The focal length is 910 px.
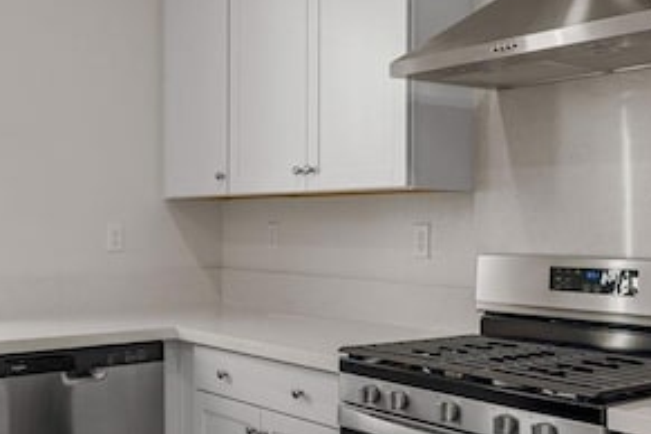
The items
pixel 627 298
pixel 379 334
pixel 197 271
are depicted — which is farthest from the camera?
pixel 197 271

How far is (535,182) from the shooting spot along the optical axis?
263cm

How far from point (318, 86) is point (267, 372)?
90cm

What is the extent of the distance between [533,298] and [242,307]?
1.44 m

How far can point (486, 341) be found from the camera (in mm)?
2515

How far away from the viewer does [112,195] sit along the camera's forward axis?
349 centimetres

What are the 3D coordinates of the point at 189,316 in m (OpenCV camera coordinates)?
(-0.49, 0.36, 3.22)

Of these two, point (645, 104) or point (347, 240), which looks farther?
point (347, 240)

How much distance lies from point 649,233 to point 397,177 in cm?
66

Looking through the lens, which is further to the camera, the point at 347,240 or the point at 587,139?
the point at 347,240

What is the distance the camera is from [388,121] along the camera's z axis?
8.62ft

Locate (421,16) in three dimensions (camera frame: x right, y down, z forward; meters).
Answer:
(0.26, -0.56, 2.62)

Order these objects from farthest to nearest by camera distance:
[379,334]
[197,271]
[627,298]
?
[197,271] > [379,334] > [627,298]

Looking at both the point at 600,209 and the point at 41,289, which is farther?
the point at 41,289

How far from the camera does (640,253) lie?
7.79 ft

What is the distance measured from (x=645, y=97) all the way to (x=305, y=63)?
101 cm

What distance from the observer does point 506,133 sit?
8.88 ft

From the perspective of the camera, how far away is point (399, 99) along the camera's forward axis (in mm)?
2598

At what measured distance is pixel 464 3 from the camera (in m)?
2.74

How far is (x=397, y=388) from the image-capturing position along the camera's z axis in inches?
82.1

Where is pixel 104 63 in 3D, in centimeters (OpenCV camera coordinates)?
(-86, -59, 346)

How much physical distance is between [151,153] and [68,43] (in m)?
0.54

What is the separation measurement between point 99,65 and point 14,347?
130 centimetres
